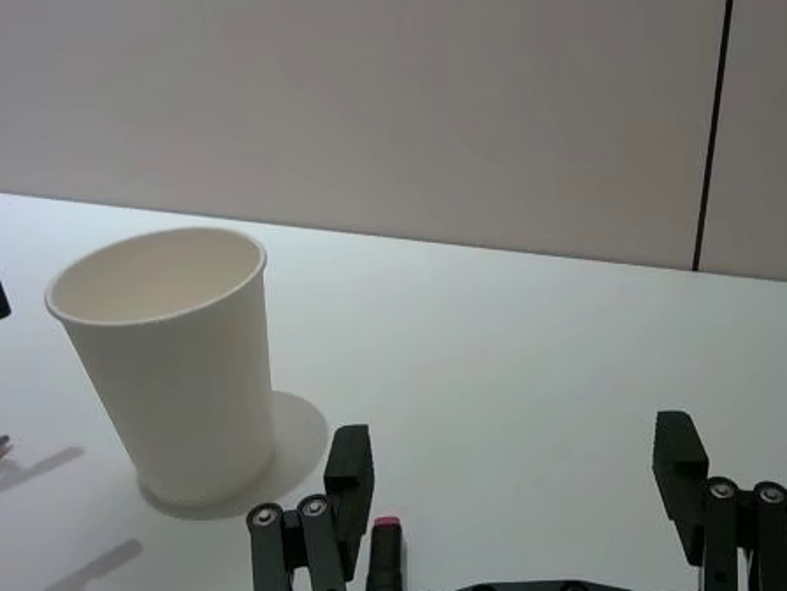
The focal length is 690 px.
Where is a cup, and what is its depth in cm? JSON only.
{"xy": [169, 361], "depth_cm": 27.6}
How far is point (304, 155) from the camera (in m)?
0.557
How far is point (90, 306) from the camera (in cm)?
30.3
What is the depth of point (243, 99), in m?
0.546
